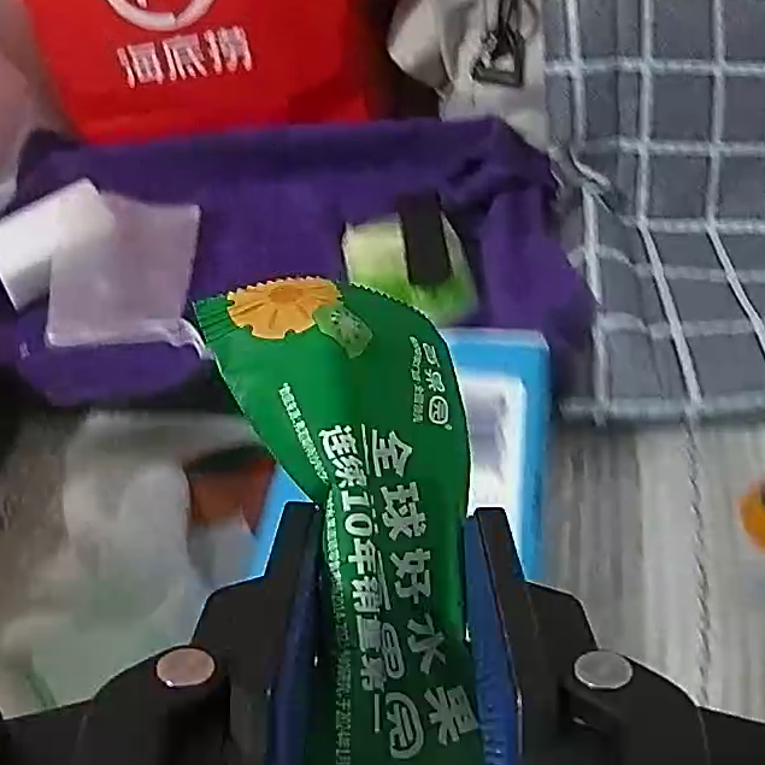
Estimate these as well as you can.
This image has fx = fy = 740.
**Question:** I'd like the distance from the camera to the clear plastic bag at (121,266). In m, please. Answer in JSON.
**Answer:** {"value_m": 0.402}

